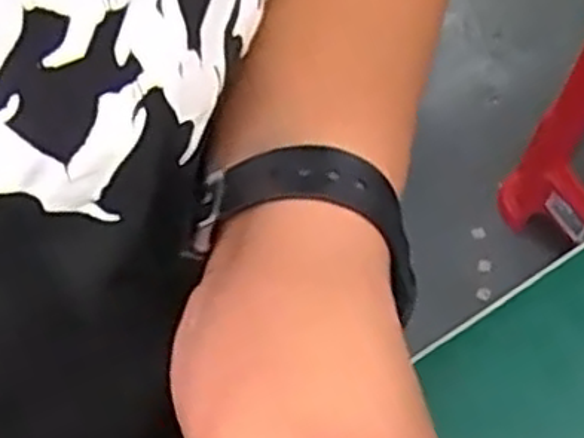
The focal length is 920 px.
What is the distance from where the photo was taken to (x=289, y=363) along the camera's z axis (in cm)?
21.6

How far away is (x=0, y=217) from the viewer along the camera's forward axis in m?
0.25

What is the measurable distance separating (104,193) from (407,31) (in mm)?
144

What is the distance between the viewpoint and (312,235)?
245 millimetres

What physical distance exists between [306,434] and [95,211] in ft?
0.33

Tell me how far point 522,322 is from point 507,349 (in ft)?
0.04

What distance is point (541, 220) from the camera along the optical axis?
1.15m

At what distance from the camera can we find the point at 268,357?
21.8 centimetres

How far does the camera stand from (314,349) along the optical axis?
22.0 cm

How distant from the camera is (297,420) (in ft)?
0.69

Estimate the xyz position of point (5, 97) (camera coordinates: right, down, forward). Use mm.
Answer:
(-70, -29, 228)

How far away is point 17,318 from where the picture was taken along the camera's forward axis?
0.904ft

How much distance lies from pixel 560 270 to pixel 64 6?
21.8 cm

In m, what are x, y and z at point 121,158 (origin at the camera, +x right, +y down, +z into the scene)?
(-0.047, -0.016, 0.257)

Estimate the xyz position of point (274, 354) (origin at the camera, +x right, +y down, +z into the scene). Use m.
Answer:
(-0.004, 0.032, 0.218)

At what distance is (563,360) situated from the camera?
0.34 m
